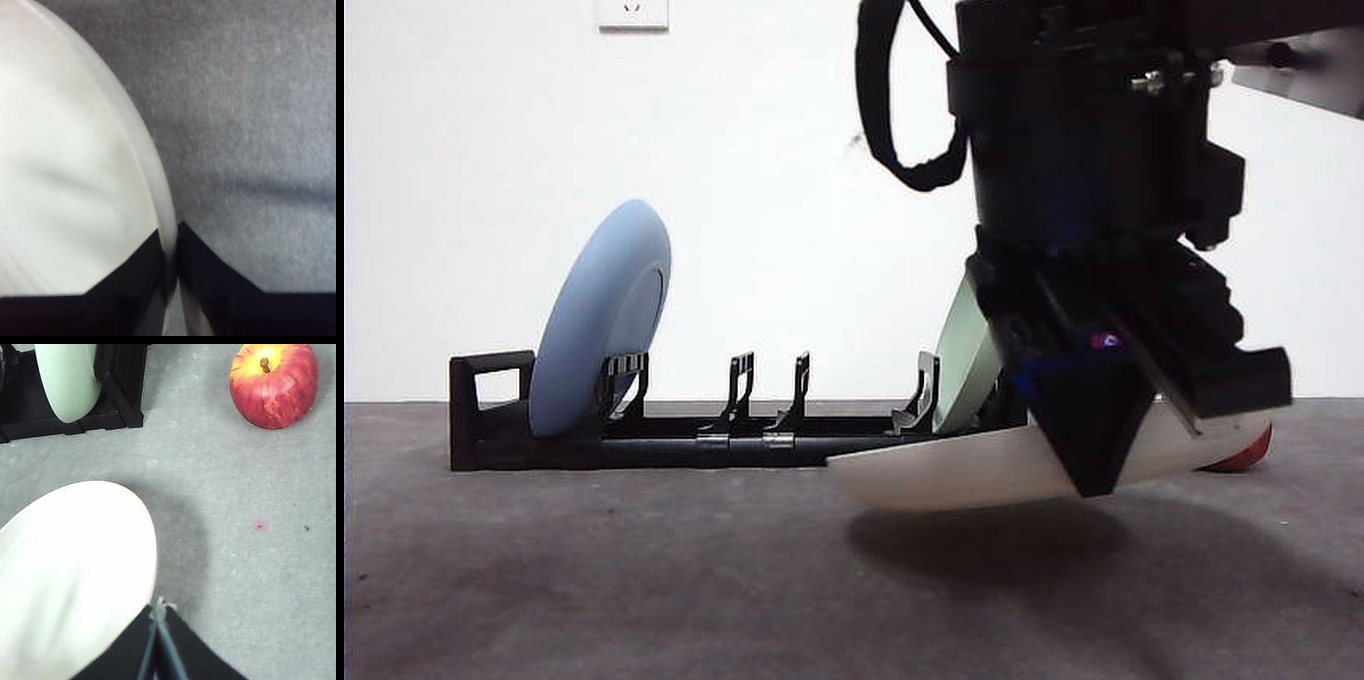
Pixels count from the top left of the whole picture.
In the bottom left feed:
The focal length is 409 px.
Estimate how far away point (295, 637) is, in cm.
30.8
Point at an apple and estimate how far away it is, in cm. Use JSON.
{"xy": [273, 378], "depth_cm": 31.9}
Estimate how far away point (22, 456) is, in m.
0.465
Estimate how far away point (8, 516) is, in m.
0.441
